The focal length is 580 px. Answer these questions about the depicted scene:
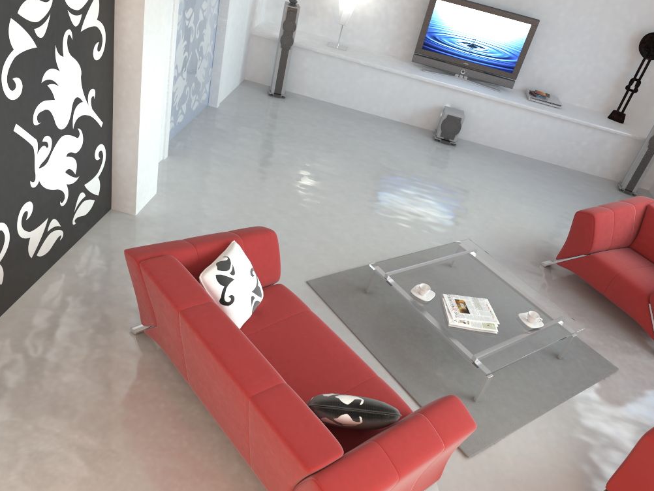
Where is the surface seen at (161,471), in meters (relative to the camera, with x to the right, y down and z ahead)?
(-0.81, 1.11, 2.83)

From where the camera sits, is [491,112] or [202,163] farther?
[491,112]

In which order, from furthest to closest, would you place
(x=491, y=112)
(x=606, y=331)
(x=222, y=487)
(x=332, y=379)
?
(x=491, y=112)
(x=606, y=331)
(x=332, y=379)
(x=222, y=487)

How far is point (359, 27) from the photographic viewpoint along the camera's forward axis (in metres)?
7.67

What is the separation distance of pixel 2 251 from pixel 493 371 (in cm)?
294

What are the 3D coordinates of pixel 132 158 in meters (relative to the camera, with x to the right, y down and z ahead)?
(-1.45, -0.64, 4.30)

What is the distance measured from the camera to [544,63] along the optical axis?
7.52m

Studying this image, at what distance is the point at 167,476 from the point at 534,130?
6.28 m

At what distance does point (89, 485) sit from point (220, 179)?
10.3 feet

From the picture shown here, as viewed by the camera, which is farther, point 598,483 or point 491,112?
point 491,112

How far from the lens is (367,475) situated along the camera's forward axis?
7.34 feet

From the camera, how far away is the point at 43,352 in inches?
129

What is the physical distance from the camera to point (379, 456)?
232 centimetres

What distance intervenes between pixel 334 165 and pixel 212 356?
12.6 feet

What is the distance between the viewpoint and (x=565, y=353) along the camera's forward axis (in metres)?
4.22

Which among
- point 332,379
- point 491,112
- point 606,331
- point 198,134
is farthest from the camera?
point 491,112

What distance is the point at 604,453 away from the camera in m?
3.57

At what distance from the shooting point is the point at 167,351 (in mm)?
3180

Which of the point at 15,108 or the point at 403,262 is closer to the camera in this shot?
the point at 15,108

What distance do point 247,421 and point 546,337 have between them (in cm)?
232

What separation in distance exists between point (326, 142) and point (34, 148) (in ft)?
12.2

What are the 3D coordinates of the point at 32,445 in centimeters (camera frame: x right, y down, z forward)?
(-142, 97, 280)

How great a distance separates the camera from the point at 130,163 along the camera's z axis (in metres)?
4.32
